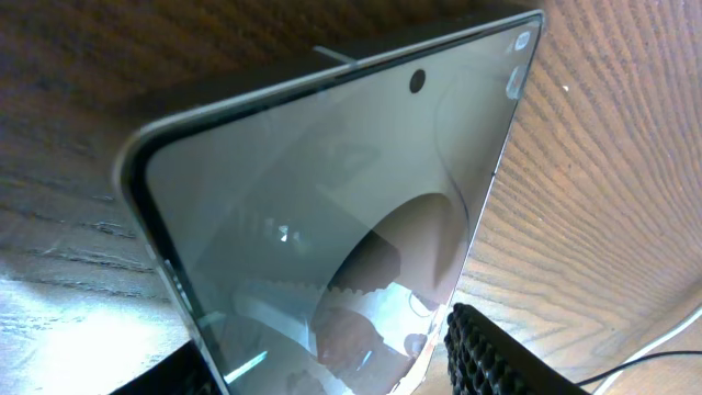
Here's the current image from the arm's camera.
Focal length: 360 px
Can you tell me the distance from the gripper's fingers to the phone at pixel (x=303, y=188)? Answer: 47 mm
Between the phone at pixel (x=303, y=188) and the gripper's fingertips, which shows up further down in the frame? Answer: the gripper's fingertips
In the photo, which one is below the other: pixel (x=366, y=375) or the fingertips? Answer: pixel (x=366, y=375)
